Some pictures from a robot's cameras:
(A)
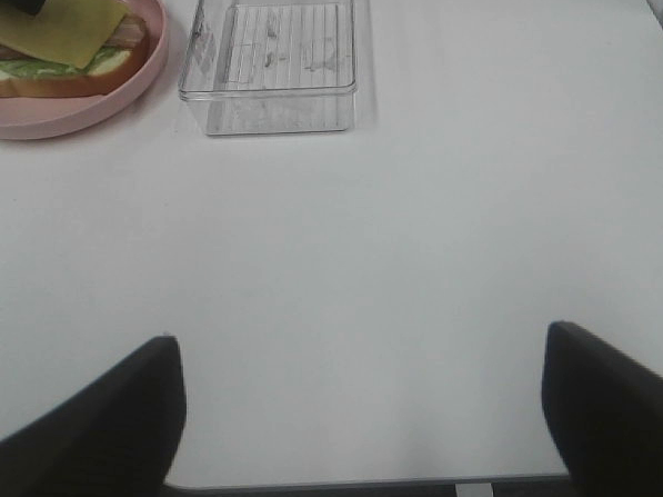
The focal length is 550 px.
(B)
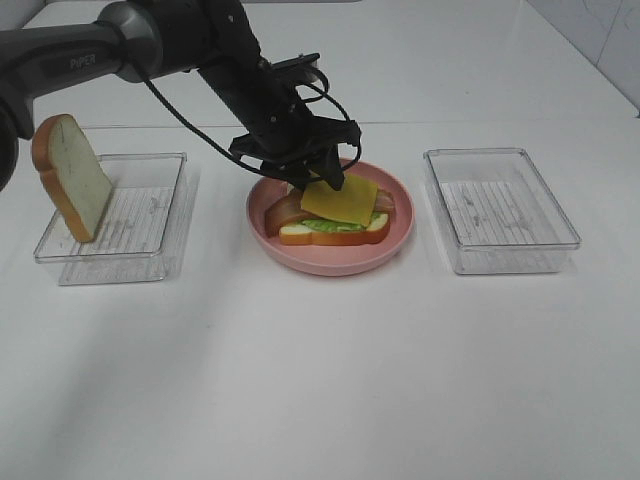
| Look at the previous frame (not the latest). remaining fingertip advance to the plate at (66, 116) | 0.328 metres |
